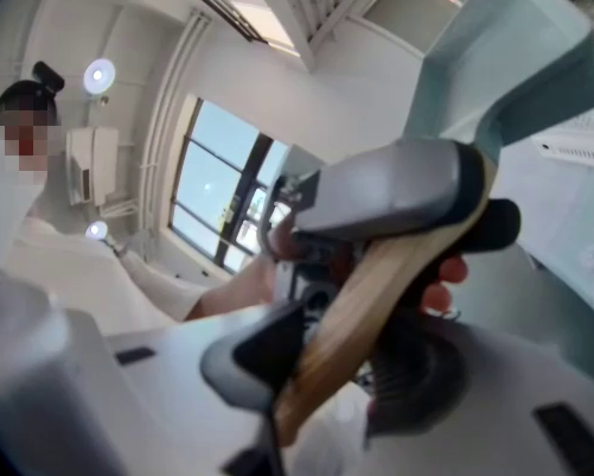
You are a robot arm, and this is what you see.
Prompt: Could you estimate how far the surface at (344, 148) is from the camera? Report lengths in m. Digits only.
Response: 2.454

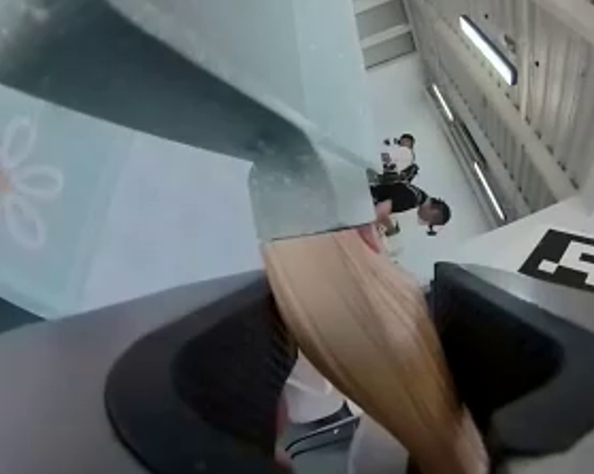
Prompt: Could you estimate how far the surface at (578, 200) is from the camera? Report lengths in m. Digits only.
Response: 2.037

